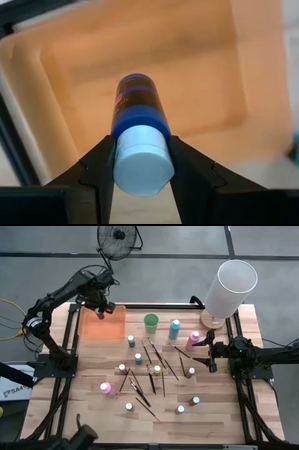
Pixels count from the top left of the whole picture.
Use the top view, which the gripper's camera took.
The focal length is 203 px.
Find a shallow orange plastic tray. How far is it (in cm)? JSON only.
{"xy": [76, 56], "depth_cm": 25.2}
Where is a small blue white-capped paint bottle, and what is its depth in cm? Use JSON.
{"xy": [135, 107], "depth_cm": 10.6}
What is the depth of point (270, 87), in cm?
23.5
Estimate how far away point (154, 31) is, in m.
0.232
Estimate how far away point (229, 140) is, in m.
0.263
